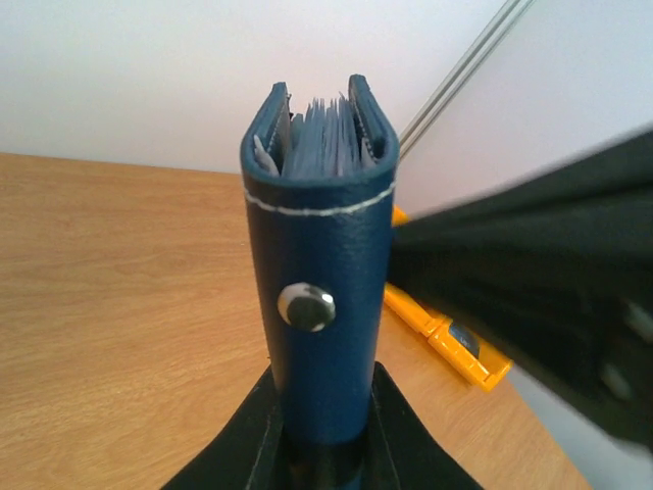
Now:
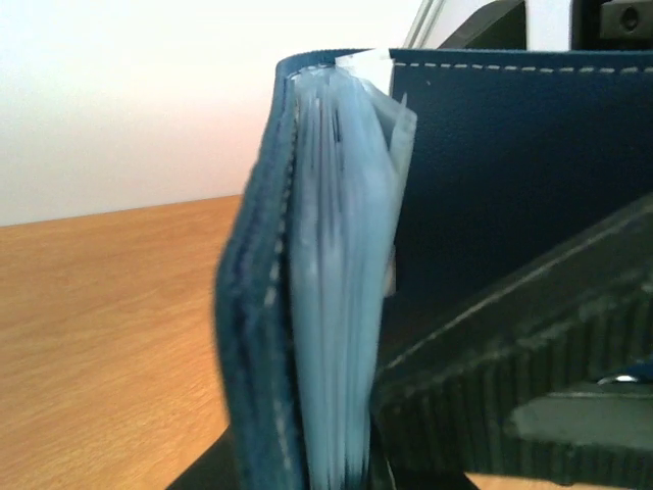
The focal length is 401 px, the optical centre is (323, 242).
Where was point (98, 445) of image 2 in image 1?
[68, 405]
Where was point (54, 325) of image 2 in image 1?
[47, 269]
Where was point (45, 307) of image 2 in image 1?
[41, 249]
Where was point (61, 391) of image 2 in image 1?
[41, 341]
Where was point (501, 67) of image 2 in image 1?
moved
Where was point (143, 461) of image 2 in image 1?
[109, 432]
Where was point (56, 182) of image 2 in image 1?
[79, 122]
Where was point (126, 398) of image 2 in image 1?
[104, 362]
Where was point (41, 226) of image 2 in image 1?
[53, 162]
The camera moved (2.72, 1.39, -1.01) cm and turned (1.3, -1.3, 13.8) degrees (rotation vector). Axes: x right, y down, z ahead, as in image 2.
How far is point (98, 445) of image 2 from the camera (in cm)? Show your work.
Match in image 1: (68, 405)
Lens distortion: small
Without the rotation = (68, 405) rotated by (-1.3, 1.3, -13.8) degrees = (125, 469)
Shift in x = 125 − 98 = 27 px
Pixels from centre = 125 − 323 = -198 px
Depth = (focal length × move right − pixels from centre × move ahead) / shift = (401 × 2.72 − (-198) × (-1.01)) / 27 = (1090.72 − 199.98) / 27 = 890.74 / 27 = 33.0 cm
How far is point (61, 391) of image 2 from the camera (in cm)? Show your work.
Match in image 1: (41, 341)
Lens distortion: small
Without the rotation = (41, 341) rotated by (-1.3, 1.3, -13.8) degrees = (85, 412)
Shift in x = 85 − 61 = 24 px
Pixels from centre = 85 − 323 = -238 px
Depth = (focal length × move right − pixels from centre × move ahead) / shift = (401 × 2.72 − (-238) × (-1.01)) / 24 = (1090.72 − 240.38) / 24 = 850.34 / 24 = 35.4 cm
